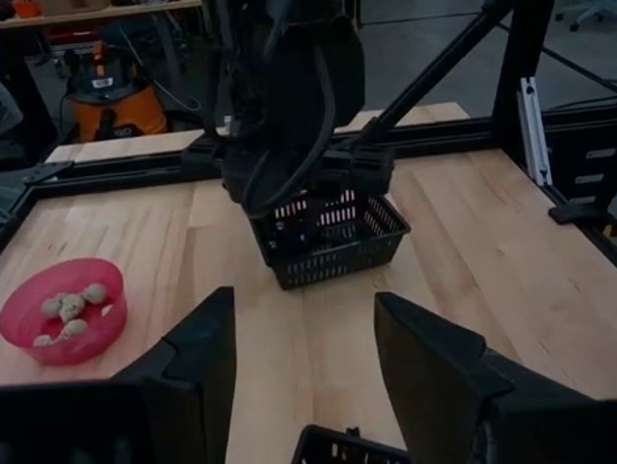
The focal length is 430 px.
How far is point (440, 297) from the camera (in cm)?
43.4
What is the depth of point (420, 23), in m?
4.110
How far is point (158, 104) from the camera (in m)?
2.486
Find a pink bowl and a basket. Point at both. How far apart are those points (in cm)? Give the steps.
Pink bowl: pixel (22, 324), depth ≈ 42.2 cm
Basket: pixel (332, 451), depth ≈ 29.9 cm
Offset across the image ≈ 30.5 cm
Depth offset = 42.2 - 29.9 = 12.3 cm
Total distance = sqrt(offset across the image^2 + depth offset^2) = sqrt(30.5^2 + 12.3^2) = 32.9 cm
